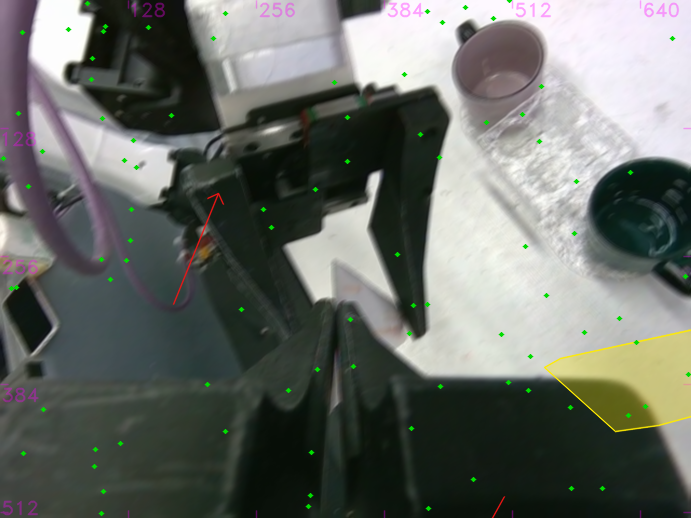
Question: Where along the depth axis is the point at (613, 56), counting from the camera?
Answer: 46.6 cm

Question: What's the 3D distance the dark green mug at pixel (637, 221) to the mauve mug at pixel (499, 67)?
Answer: 22.6 cm

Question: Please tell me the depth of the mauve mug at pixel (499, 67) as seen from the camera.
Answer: 48.6 cm

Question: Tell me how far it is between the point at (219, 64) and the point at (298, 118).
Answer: 6.4 cm

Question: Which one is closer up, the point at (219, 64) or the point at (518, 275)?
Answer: the point at (219, 64)

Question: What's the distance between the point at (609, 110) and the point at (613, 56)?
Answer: 6.5 cm

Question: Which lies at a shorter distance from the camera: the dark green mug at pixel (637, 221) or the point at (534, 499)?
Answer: the point at (534, 499)

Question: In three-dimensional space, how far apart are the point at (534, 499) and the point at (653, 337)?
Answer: 47.0 cm

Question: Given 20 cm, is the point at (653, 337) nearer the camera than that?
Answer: no

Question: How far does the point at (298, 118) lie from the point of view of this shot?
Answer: 17.7 cm

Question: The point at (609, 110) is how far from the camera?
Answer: 45.7 cm

